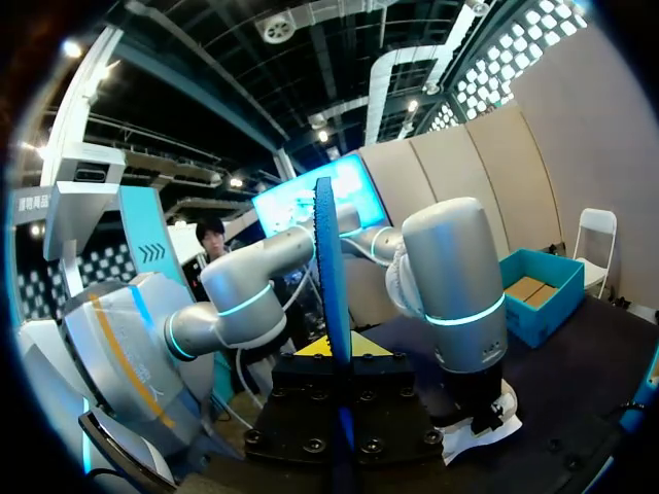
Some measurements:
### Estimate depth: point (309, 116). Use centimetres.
448 centimetres.

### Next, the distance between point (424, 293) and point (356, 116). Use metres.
6.25 metres.

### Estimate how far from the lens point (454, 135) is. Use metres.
2.01 metres.

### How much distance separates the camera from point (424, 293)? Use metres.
0.21 metres.

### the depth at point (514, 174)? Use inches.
71 inches.

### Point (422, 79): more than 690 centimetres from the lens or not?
No.

